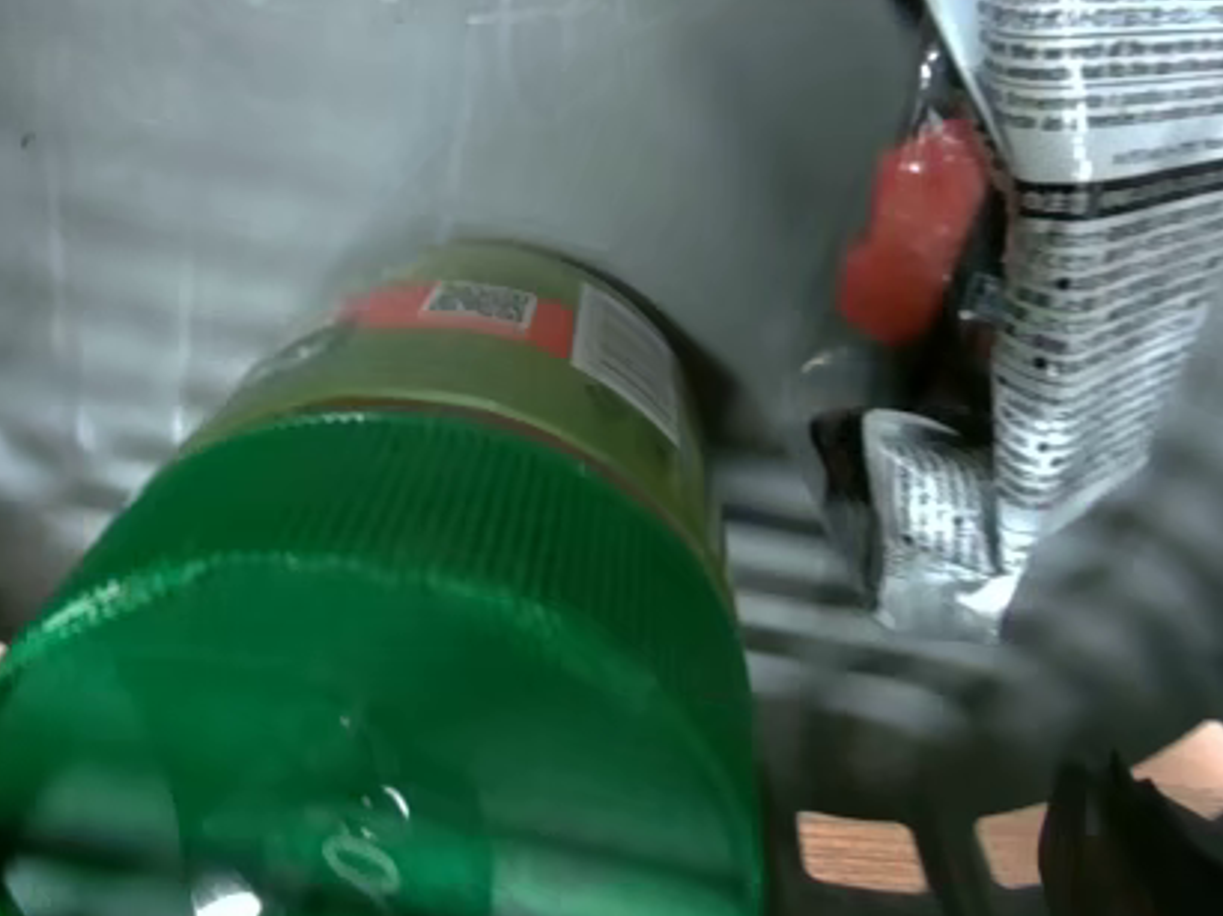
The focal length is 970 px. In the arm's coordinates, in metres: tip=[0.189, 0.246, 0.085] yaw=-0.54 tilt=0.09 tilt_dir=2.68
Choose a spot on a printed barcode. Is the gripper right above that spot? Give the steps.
Printed barcode: pixel (463, 299)
Going straight down, the gripper lands at: (597, 497)
Offset right in the image ≈ -0.014 m
Offset up in the image ≈ 0.042 m
Image right, in the arm's axes = (cos(yaw), sin(yaw)) = (cos(-0.54), sin(-0.54)) = (0.858, -0.514)
Image up, in the arm's axes = (-sin(yaw), cos(yaw)) = (0.514, 0.858)
Move = offset right * image right + offset up * image up = -0.014 * (0.858, -0.514) + 0.042 * (0.514, 0.858) = (0.010, 0.043) m
New position = tip + move = (0.189, 0.246) + (0.010, 0.043) = (0.199, 0.289) m
Distance to move = sqrt(0.010^2 + 0.043^2) = 0.044 m
Lined up (within 0.02 m)? 0.044 >= 0.02, so no
